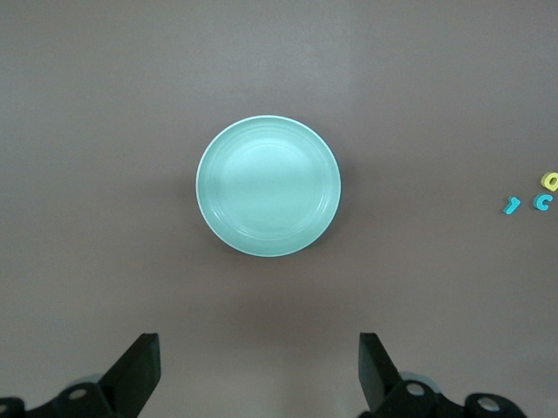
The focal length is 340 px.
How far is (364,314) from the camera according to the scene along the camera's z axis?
54.9cm

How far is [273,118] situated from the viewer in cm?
44.1

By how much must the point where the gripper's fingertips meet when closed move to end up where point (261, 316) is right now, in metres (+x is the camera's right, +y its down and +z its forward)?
(-0.022, 0.106, 0.381)

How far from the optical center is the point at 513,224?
1.685 ft

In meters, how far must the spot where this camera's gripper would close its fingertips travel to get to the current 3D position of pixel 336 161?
0.354

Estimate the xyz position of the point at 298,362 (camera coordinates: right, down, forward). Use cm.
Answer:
(2.9, 25.5, 57.2)

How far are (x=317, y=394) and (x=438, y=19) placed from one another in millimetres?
608

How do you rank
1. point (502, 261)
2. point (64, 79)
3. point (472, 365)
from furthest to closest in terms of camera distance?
1. point (472, 365)
2. point (502, 261)
3. point (64, 79)

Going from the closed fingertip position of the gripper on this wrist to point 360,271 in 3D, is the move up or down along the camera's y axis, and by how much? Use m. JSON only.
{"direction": "down", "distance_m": 0.029}

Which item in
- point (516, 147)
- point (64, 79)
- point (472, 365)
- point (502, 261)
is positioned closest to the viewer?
point (64, 79)

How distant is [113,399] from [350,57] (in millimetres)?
449

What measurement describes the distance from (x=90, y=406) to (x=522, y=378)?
72.9 centimetres

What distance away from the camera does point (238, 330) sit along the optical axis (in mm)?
551

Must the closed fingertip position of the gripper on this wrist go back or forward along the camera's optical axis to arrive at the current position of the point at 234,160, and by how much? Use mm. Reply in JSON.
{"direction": "forward", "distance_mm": 308}

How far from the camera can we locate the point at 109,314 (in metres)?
0.537

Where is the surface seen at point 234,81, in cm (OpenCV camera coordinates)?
(-6.3, -17.4, 44.7)

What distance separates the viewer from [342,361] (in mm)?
574

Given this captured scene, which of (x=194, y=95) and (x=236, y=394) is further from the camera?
(x=236, y=394)

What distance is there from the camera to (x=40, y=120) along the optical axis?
0.453 m

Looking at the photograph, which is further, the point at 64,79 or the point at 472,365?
the point at 472,365

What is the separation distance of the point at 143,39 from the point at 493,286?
632 millimetres

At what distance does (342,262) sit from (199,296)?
0.756 feet

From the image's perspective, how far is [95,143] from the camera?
1.520 feet

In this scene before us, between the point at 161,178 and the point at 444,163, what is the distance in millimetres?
405

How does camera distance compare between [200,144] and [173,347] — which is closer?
[200,144]

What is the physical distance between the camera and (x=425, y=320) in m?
0.555

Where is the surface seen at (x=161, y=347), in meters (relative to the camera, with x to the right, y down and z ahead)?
(-0.199, 0.224, 0.556)
